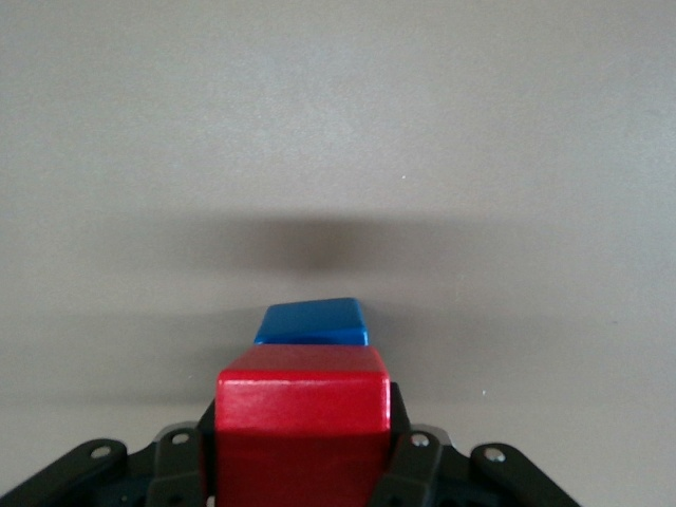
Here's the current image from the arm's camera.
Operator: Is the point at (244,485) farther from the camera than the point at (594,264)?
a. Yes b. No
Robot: b.
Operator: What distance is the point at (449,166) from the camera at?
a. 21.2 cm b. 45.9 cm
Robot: a.
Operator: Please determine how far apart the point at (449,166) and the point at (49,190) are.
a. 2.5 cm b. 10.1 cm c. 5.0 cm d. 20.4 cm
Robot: d.
